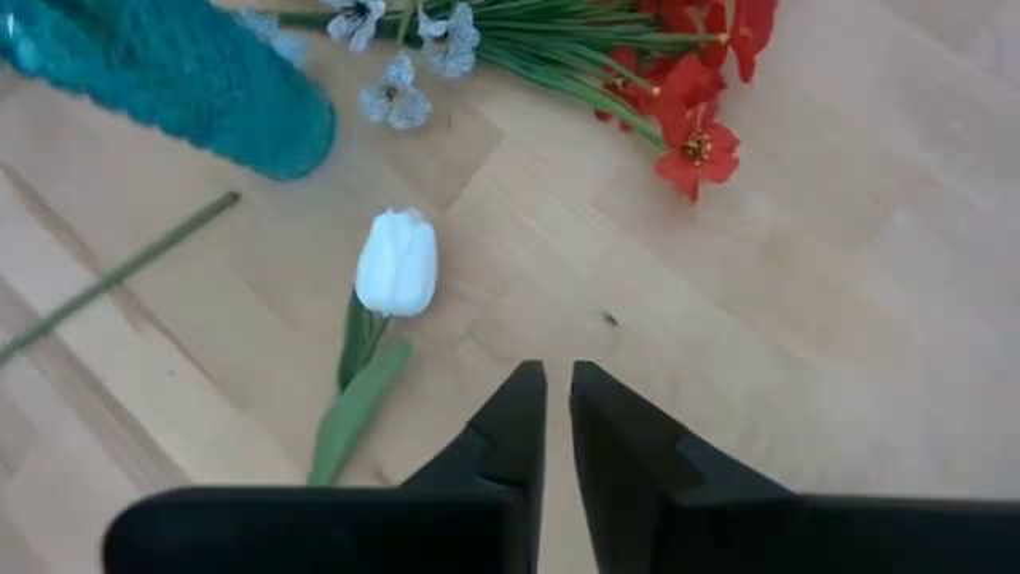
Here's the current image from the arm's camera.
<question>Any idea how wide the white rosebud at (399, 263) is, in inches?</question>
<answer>1.3 inches.</answer>
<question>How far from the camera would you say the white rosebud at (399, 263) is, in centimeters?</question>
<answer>21.2 centimeters.</answer>
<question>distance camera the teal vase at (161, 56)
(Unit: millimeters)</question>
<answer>163 millimeters.</answer>
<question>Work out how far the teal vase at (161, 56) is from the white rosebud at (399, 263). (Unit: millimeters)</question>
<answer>104 millimeters.</answer>
